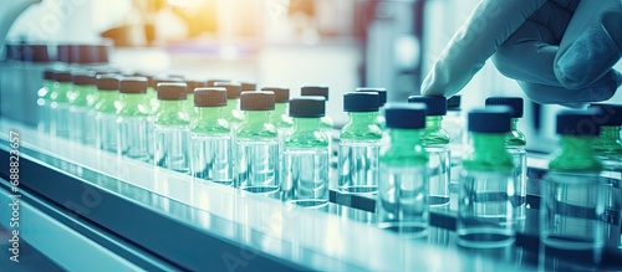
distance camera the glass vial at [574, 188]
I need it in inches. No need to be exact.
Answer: The camera is 18 in from the glass vial at [574, 188].
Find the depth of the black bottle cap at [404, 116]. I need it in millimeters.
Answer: Estimated at 450 mm.
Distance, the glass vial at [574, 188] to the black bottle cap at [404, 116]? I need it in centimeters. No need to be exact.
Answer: About 8 cm.
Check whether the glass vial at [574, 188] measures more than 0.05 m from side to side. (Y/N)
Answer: N
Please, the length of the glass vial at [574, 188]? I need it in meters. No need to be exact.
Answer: Around 0.06 m long.
